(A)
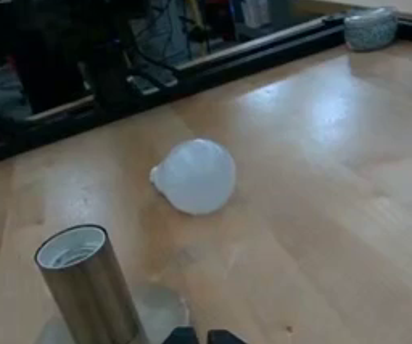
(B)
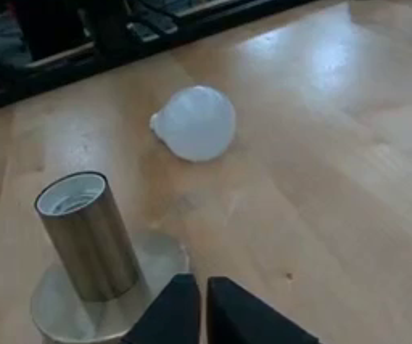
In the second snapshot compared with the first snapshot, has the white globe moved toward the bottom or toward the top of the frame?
toward the top
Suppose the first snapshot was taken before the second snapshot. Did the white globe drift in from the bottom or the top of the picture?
the bottom
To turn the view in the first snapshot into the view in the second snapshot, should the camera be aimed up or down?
down
